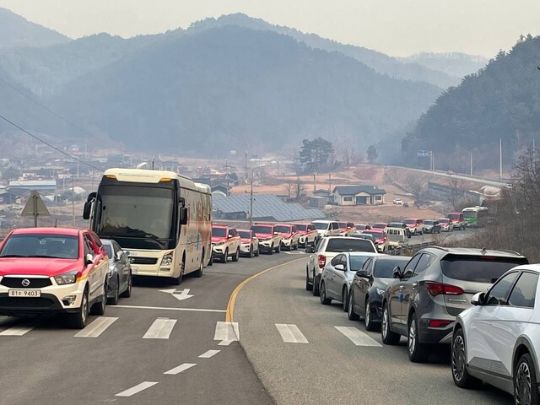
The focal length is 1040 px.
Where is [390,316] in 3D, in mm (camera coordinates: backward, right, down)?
(-17141, 1982, 1885)

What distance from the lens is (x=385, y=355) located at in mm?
15891

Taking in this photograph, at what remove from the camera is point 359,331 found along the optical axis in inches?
778

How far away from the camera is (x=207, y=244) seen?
128 ft

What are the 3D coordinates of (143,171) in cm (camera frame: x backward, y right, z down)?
(-3070, -373, -91)

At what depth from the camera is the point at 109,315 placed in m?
21.2

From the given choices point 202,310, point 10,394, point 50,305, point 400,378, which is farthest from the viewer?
point 202,310

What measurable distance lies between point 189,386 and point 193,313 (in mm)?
10788

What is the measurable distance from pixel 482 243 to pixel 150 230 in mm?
53008

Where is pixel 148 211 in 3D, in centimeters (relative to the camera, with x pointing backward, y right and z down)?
(-3006, -350, 26)

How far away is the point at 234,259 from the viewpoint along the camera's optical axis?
180 ft

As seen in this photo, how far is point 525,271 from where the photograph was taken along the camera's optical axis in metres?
10.9

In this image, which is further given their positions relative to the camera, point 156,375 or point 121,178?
point 121,178

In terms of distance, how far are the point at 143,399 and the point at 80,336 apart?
6.60 meters

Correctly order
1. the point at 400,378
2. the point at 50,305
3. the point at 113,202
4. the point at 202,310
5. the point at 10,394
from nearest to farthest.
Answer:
the point at 10,394 → the point at 400,378 → the point at 50,305 → the point at 202,310 → the point at 113,202

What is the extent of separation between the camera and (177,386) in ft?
39.1

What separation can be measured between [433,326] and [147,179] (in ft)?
55.7

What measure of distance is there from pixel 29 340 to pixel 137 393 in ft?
18.3

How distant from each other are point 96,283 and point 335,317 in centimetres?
583

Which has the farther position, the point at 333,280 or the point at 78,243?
the point at 333,280

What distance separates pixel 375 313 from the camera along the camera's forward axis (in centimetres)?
1966

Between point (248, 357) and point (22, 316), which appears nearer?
point (248, 357)

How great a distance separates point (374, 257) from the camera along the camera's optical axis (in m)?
21.7
